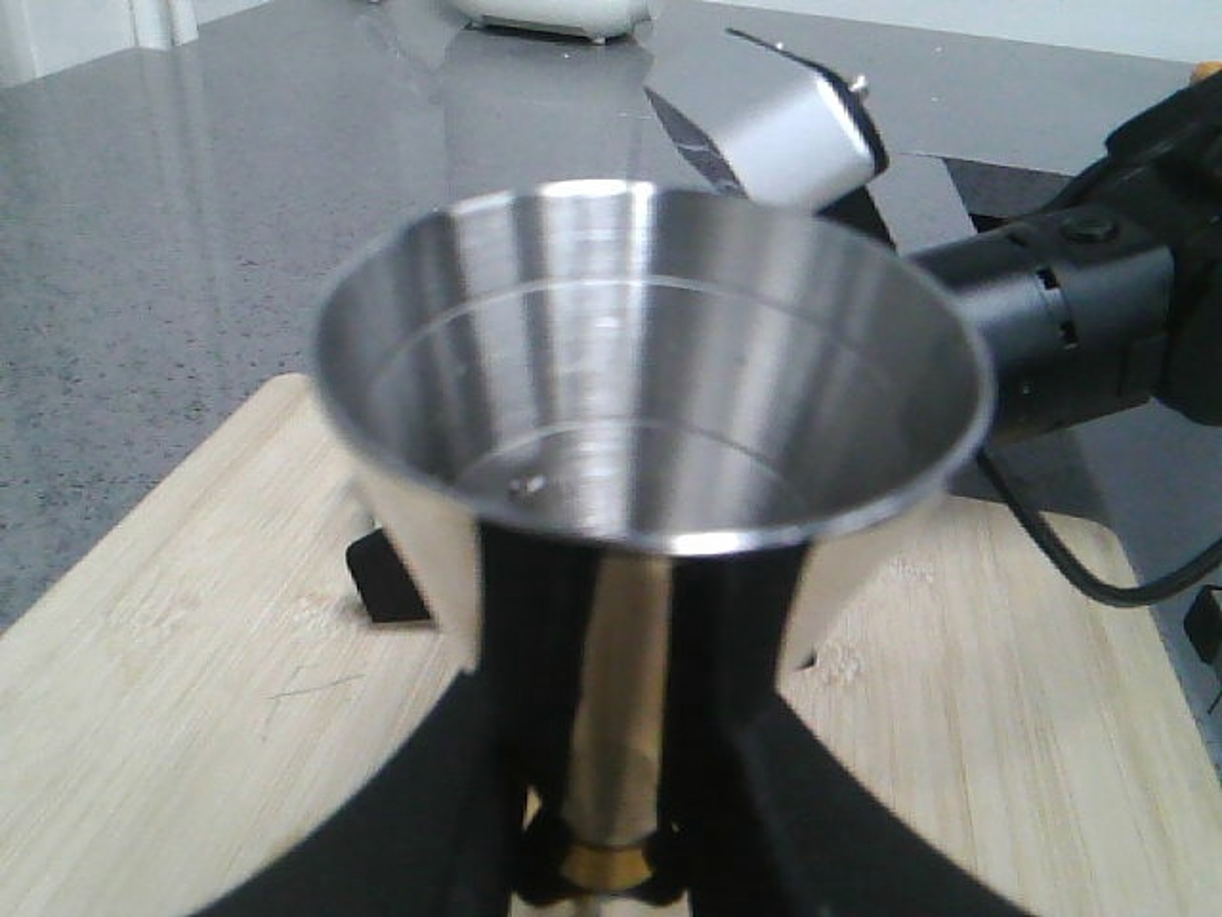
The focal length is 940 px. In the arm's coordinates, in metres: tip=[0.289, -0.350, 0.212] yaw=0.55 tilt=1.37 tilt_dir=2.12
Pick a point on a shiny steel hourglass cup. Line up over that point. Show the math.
Shiny steel hourglass cup: at (650, 363)
Going straight down, the gripper lands at: (609, 688)
Offset right in the image ≈ 0.001 m
Offset up in the image ≈ -0.002 m
Image right, in the arm's axes = (cos(yaw), sin(yaw)) = (cos(0.55), sin(0.55)) = (0.853, 0.523)
Image up, in the arm's axes = (-sin(yaw), cos(yaw)) = (-0.523, 0.853)
Move = offset right × image right + offset up × image up = 0.001 × (0.853, 0.523) + (-0.002) × (-0.523, 0.853) = (0.002, -0.001) m
Goal = tip + move = (0.289, -0.350) + (0.002, -0.001) = (0.291, -0.351) m
Length of the move = √(0.002² + (-0.001)²) = 0.002 m
Lined up already (within 0.02 m)? 0.002 < 0.02, so yes
